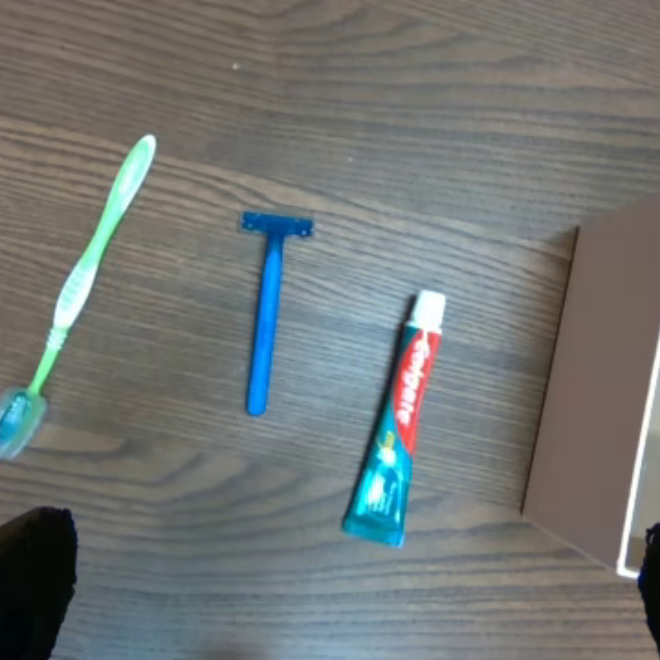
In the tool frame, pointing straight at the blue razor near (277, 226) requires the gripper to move down.
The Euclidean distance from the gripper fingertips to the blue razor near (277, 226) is 26.3 cm.
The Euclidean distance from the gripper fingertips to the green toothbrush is 26.8 cm.
